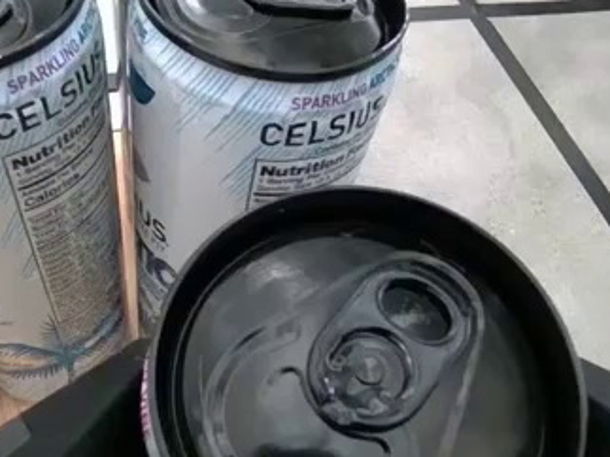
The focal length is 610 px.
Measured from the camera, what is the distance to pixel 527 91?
2003mm

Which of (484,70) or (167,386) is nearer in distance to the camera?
(167,386)

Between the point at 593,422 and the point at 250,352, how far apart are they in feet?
0.150

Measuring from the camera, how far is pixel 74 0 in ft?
0.353

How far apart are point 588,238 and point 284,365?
5.843 feet

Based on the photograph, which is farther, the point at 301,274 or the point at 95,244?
the point at 95,244

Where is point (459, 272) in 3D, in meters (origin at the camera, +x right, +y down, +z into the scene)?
(0.023, 0.007, 0.092)

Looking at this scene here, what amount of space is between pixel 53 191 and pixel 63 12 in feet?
0.121

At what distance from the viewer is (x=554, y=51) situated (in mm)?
2151

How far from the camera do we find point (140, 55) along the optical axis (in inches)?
4.59

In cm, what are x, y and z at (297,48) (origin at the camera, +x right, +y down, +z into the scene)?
(-0.2, -3.3, 11.7)

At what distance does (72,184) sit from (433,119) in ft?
5.860

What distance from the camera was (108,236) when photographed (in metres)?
0.156

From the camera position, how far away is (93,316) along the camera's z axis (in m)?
0.175

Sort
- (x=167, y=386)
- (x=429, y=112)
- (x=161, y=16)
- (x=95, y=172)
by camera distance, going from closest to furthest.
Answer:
1. (x=167, y=386)
2. (x=161, y=16)
3. (x=95, y=172)
4. (x=429, y=112)

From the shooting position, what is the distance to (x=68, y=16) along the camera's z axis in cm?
10.5

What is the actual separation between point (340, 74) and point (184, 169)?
0.121ft

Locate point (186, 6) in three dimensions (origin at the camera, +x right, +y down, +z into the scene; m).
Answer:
(-0.023, -0.042, 0.118)

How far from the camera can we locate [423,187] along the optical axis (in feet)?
5.501

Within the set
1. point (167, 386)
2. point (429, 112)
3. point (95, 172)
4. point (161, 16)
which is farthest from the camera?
point (429, 112)

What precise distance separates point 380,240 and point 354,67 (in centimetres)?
3.7

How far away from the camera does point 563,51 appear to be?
216.0 cm

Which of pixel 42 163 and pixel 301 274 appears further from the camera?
pixel 42 163
